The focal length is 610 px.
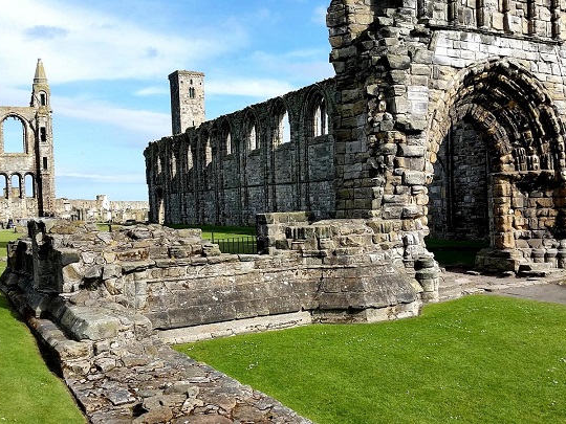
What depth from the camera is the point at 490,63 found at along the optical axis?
546 inches

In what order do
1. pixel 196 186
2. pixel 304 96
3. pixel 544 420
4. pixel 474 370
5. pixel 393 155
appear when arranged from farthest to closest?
pixel 196 186 > pixel 304 96 > pixel 393 155 > pixel 474 370 > pixel 544 420

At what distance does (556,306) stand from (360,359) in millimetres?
5216

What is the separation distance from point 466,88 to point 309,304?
695 centimetres

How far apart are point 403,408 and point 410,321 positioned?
4.10 m

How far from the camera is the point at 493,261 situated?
15.8 meters

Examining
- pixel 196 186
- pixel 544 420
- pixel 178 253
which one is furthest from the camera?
pixel 196 186

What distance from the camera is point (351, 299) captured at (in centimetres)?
1004

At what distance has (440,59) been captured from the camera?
13.0 meters

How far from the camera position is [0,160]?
5795 centimetres

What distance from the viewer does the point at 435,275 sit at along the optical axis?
11880 millimetres

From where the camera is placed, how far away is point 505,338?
8.82m

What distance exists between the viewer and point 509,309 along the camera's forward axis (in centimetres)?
1090

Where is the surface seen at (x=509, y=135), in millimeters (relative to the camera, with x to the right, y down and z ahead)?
(5917, -1996, 15592)

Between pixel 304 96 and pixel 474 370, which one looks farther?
pixel 304 96

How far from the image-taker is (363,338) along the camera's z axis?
8.92 metres

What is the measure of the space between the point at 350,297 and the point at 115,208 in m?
58.7

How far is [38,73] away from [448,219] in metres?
48.2

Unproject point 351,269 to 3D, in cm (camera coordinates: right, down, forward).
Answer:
(117, 98, 1027)

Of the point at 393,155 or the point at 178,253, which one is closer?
the point at 178,253

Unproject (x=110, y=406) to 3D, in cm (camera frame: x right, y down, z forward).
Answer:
(-159, 180, 569)

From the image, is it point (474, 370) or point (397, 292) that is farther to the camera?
point (397, 292)

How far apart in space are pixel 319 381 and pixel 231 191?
123 feet
